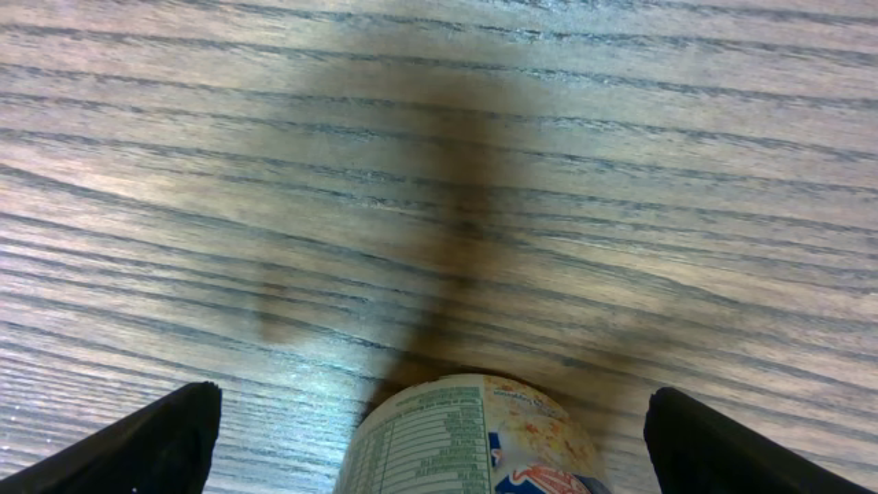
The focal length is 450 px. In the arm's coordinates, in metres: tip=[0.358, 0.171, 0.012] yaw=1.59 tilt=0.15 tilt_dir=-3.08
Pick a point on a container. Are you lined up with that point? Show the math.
Container: pixel (471, 434)
Where the gripper would land: (434, 408)
Error right in the picture ~ 0.008 m
Error up in the picture ~ -0.001 m
Picture right, in the arm's axes = (cos(yaw), sin(yaw)) = (cos(1.59), sin(1.59)) = (-0.019, 1.000)
Picture up, in the arm's axes = (-sin(yaw), cos(yaw)) = (-1.000, -0.019)
Move = error right * picture right + error up * picture up = 0.008 * (-0.019, 1.000) + (-0.001) * (-1.000, -0.019) = (0.001, 0.008) m
Goal = tip + move = (0.358, 0.171) + (0.001, 0.008) = (0.359, 0.179) m
Length of the move = sqrt(0.001**2 + 0.008**2) = 0.008 m
Lined up (within 0.02 m)? 0.008 < 0.02, so yes
